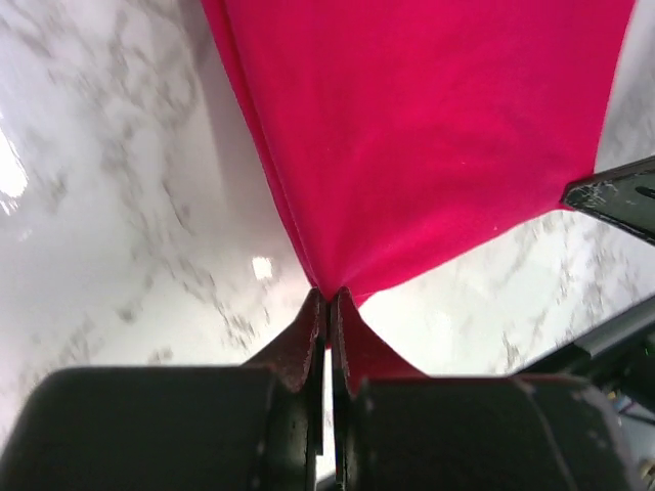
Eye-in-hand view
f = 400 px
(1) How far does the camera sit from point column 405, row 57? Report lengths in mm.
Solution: About 160 mm.
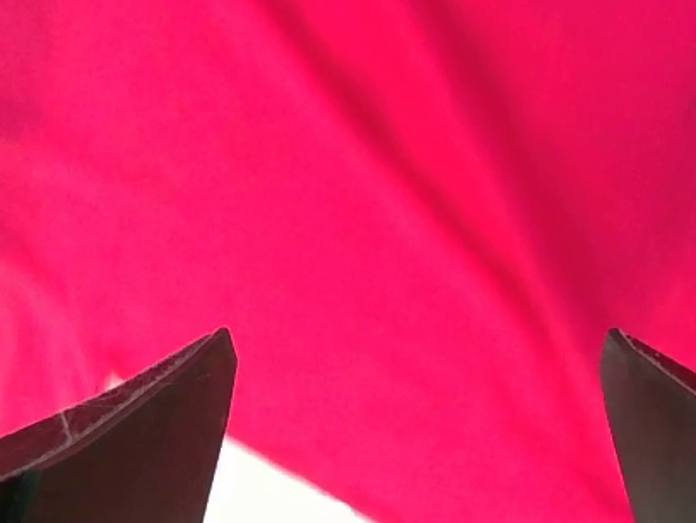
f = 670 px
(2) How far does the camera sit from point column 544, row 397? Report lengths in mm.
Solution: About 248 mm.
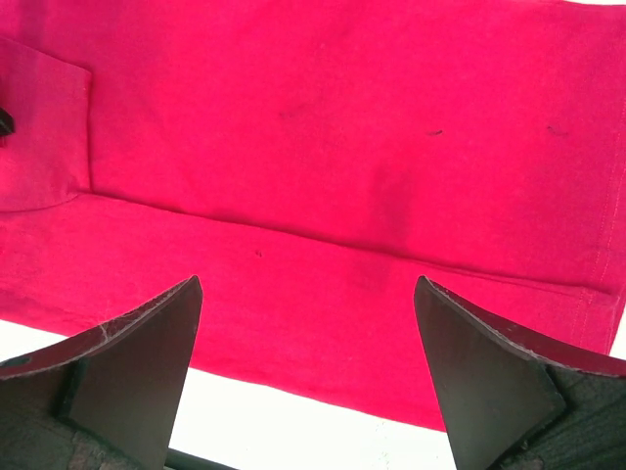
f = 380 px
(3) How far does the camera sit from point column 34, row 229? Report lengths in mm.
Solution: About 312 mm.
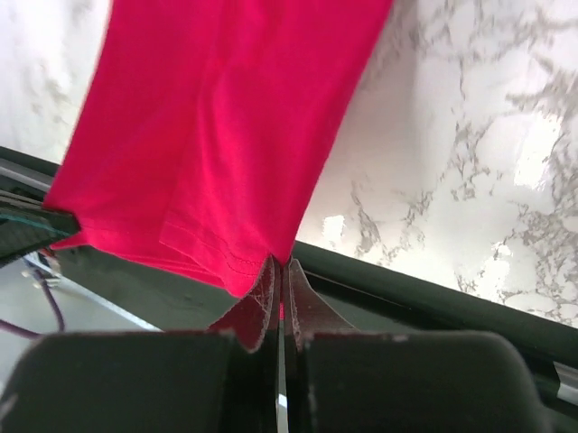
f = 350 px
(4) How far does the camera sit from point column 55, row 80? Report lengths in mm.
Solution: About 345 mm.
